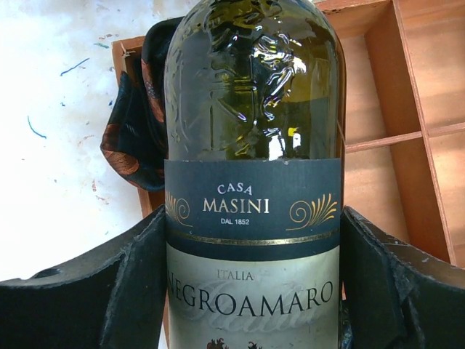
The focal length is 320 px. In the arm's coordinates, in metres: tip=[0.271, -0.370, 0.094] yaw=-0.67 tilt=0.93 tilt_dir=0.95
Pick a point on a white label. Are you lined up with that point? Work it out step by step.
White label: pixel (247, 305)
Spot straight below the gripper: (257, 215)
Error right in the image: about 0.000 m
Error up in the image: about -0.023 m
Image right, in the arm's axes = (cos(yaw), sin(yaw)) = (cos(-0.67), sin(-0.67)) = (0.784, -0.621)
Image up, in the arm's axes = (-sin(yaw), cos(yaw)) = (0.621, 0.784)
Move = error right * image right + error up * image up = 0.000 * (0.784, -0.621) + (-0.023) * (0.621, 0.784) = (-0.014, -0.018) m
Goal = tip + move = (0.271, -0.370) + (-0.014, -0.018) = (0.257, -0.388) m
Length of the move = sqrt((-0.014)^2 + (-0.018)^2) = 0.023 m
Lined up (within 0.02 m)? 0.023 >= 0.02, so no
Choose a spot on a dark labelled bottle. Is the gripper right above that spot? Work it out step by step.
Dark labelled bottle: pixel (256, 62)
Spot straight below the gripper: (257, 215)
Error right in the image: about 0.002 m
Error up in the image: about 0.052 m
Image right, in the arm's axes = (cos(yaw), sin(yaw)) = (cos(-0.67), sin(-0.67)) = (0.784, -0.621)
Image up, in the arm's axes = (-sin(yaw), cos(yaw)) = (0.621, 0.784)
Move = error right * image right + error up * image up = 0.002 * (0.784, -0.621) + 0.052 * (0.621, 0.784) = (0.034, 0.040) m
Goal = tip + move = (0.271, -0.370) + (0.034, 0.040) = (0.305, -0.330) m
Length of the move = sqrt(0.034^2 + 0.040^2) = 0.052 m
Lined up (within 0.02 m)? 0.052 >= 0.02, so no
